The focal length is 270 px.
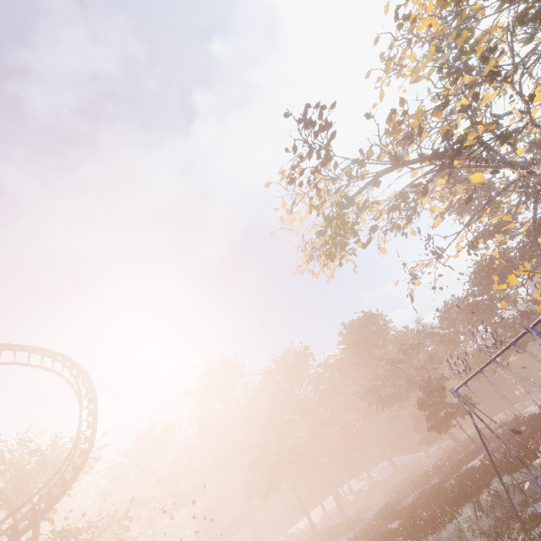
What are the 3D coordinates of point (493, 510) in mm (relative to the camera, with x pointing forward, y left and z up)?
(16906, -13921, -15031)

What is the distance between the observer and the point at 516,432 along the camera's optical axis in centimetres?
1156

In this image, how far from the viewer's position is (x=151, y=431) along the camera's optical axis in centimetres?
5188

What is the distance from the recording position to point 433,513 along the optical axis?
20516 mm

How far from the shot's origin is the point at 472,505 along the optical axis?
17.4m

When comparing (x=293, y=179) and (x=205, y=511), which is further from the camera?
(x=205, y=511)

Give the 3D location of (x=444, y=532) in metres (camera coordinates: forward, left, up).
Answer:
(16.48, -10.59, -15.99)

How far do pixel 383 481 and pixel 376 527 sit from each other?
51834 mm

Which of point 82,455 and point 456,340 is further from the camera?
point 456,340

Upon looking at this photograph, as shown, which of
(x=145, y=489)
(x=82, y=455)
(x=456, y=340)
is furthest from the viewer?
(x=456, y=340)

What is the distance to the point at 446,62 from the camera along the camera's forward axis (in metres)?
18.7

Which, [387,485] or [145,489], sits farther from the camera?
[387,485]

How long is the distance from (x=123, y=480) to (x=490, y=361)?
212 feet

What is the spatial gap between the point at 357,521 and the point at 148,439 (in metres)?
39.2

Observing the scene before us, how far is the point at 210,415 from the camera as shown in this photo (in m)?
64.4

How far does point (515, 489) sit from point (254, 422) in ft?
175

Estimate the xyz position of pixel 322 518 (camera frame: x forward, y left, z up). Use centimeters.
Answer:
(6994, -1344, -6415)

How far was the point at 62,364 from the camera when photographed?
66.8 feet

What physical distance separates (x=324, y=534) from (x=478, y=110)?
61.6m

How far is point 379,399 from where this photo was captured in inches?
1857

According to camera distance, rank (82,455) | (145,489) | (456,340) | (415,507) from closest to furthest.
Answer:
(82,455) < (415,507) < (145,489) < (456,340)

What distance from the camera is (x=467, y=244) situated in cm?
2434

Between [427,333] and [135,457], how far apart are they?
58.9 m
